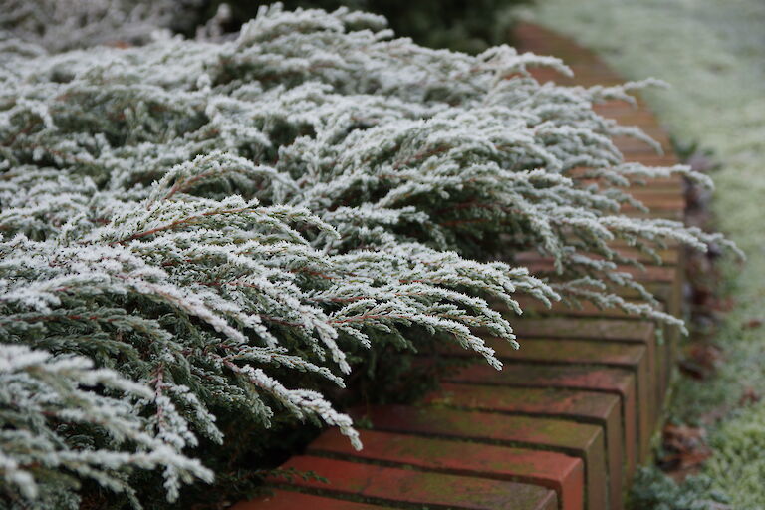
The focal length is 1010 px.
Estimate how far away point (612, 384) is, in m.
1.076
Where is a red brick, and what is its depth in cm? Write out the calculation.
Location: (571, 381)
Edge pixels: (459, 371), (646, 414)
Span in the image = √((646 - 459)² + (414 - 371)²) = 192 px
True span ≈ 21.0 cm
Depth = focal length × true span / span in the image = 1010 × 21.0 / 192 = 110.5 cm
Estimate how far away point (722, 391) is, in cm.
128.3
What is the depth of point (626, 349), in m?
1.139
